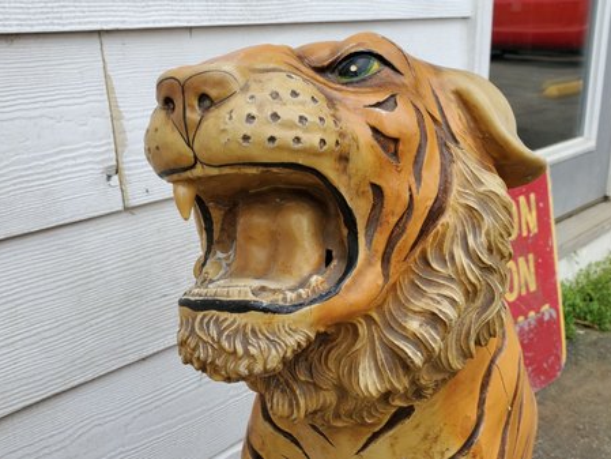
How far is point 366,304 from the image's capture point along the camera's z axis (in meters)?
0.77

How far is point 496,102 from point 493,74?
209 cm

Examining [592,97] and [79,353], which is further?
[592,97]

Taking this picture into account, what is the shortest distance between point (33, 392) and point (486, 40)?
152cm

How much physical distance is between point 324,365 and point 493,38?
228cm

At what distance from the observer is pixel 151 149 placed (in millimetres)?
735

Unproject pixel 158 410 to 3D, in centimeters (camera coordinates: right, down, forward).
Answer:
(-33, 41, 153)

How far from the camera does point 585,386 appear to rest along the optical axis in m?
2.46

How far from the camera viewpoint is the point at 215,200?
806 millimetres

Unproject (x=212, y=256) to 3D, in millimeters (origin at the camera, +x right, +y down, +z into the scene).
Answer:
(-110, 33, 812)

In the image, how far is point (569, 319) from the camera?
9.40ft

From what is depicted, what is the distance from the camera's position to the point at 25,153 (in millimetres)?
1176

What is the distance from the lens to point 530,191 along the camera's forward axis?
211 cm

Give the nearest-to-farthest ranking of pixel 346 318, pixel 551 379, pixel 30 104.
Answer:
pixel 346 318, pixel 30 104, pixel 551 379

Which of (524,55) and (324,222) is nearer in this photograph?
(324,222)

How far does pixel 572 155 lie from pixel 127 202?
2.51 m

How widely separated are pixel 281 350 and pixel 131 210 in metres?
0.74

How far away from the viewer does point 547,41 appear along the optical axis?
317 centimetres

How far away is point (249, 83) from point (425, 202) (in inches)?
10.3

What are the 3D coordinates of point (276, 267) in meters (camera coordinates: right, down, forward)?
(-0.03, 0.04, 0.77)

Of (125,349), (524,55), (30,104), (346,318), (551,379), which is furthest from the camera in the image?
(524,55)

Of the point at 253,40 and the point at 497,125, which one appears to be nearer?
the point at 497,125

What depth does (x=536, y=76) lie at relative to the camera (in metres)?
3.20
